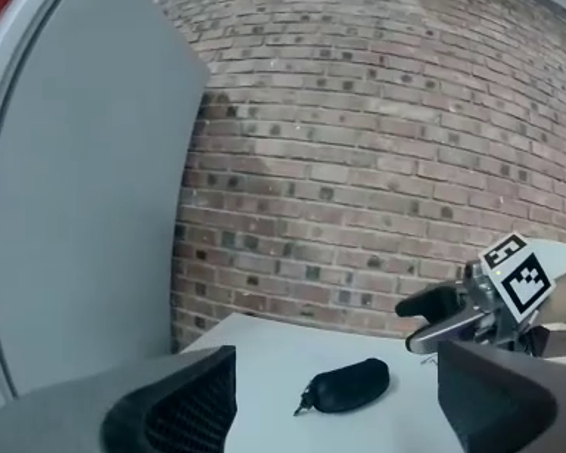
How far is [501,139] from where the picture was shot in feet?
1.576

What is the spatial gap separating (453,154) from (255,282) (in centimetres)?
72.8

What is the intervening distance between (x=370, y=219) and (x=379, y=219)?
26 millimetres

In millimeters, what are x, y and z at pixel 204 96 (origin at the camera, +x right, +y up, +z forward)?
(-295, 458, 745)

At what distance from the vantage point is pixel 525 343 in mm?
139

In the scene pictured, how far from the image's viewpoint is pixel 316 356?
481mm

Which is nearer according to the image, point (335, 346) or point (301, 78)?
point (335, 346)

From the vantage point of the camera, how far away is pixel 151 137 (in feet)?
1.723

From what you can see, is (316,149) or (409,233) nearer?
(409,233)

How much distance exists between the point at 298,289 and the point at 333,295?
107 mm

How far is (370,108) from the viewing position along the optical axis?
59.9cm

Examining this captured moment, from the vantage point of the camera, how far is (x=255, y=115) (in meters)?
0.692

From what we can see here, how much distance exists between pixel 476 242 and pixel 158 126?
95.2 cm

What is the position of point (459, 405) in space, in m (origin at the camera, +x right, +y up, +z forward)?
(0.058, -0.064, 0.048)

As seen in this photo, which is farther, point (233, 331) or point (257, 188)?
point (257, 188)

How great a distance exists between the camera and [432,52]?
21.35 inches

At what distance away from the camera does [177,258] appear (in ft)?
2.475

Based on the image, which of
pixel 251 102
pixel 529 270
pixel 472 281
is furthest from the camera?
pixel 251 102

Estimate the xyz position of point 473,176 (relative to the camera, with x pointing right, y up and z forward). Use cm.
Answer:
(56.8, 16.5, 51.1)

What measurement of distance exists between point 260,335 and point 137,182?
19.34 inches

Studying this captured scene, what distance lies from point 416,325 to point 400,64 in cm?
85.0

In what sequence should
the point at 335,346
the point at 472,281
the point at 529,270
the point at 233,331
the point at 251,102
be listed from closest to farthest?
the point at 529,270, the point at 472,281, the point at 335,346, the point at 233,331, the point at 251,102

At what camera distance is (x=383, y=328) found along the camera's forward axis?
1.897 ft
